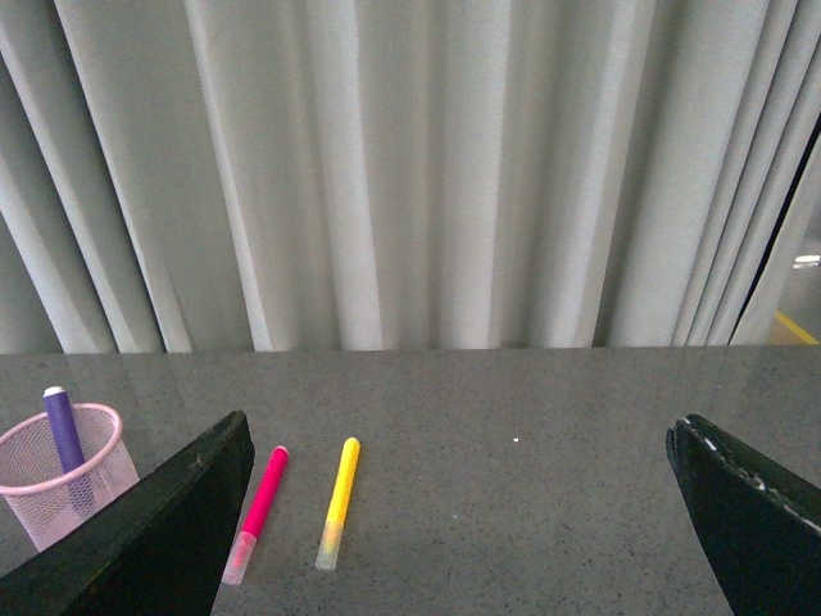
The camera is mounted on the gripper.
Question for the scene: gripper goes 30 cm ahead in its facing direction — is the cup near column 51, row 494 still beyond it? no
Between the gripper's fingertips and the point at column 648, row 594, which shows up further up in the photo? The gripper's fingertips are further up in the photo.
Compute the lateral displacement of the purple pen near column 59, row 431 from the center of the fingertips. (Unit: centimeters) Probably 28.0 cm to the left.
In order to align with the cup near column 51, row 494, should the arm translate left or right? Left, no doubt.
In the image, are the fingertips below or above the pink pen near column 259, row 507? In the image, the fingertips are above the pink pen near column 259, row 507.
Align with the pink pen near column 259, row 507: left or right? Left.
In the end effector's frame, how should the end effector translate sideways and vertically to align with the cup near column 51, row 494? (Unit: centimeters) In the gripper's own frame, pointing the fingers straight at the cup near column 51, row 494 calls for a shift of 25.5 cm to the left and 21.1 cm down.
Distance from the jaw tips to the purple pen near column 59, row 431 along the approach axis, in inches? 8.5 in from the fingertips.
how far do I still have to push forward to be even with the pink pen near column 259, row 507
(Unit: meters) Looks like 0.210 m.
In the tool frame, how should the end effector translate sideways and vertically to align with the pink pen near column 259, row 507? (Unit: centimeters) Move 13.5 cm to the left and 28.2 cm down.
